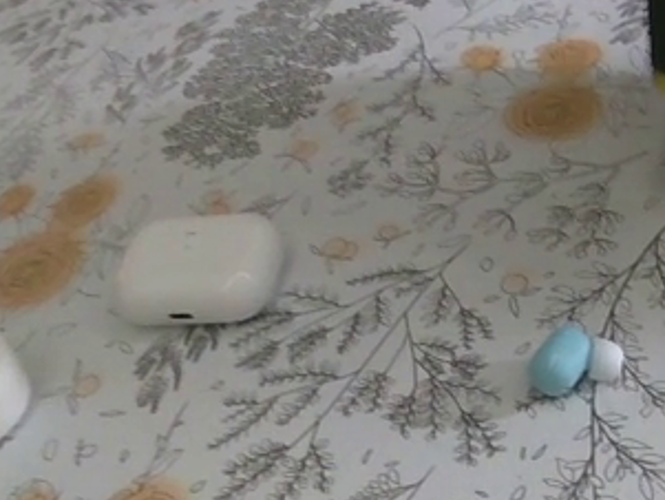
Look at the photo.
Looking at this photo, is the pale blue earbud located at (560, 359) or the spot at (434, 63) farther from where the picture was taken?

spot at (434, 63)

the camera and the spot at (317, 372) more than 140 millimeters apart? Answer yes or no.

yes

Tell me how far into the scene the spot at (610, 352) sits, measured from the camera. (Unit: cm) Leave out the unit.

24.2

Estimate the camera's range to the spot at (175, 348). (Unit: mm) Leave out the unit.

300

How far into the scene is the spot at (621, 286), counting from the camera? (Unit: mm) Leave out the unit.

270

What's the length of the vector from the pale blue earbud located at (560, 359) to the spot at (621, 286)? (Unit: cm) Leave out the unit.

4.6

